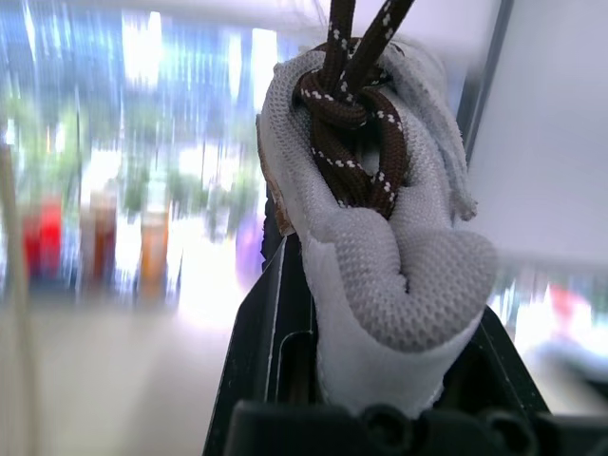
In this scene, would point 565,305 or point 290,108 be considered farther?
point 565,305

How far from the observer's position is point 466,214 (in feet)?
0.256

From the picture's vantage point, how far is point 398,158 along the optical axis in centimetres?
6.7

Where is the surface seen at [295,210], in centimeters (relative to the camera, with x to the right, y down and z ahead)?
(-0.2, -0.3, 6.8)

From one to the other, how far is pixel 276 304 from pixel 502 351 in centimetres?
4.1

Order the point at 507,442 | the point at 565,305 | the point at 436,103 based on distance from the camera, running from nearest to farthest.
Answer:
the point at 507,442 < the point at 436,103 < the point at 565,305

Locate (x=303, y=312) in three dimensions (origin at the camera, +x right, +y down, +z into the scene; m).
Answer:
(0.000, 0.015, 0.067)

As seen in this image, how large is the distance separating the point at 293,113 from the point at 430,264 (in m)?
0.038

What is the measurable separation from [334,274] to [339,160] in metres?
0.022

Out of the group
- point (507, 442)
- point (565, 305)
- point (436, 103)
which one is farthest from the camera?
point (565, 305)

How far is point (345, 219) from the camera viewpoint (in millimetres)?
60

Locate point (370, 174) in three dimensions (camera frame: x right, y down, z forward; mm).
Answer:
(12, -10, 71)

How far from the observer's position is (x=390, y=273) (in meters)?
0.058

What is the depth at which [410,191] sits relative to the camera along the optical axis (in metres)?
0.068

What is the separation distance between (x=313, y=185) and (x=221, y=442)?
46 millimetres

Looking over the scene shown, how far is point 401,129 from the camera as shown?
0.069 m

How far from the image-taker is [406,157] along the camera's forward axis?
0.069m

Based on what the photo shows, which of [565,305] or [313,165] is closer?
[313,165]

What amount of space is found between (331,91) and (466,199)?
3.6 centimetres

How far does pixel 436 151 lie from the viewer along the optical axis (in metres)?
0.075

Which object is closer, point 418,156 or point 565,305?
point 418,156

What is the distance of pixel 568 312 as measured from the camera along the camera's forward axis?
800 mm
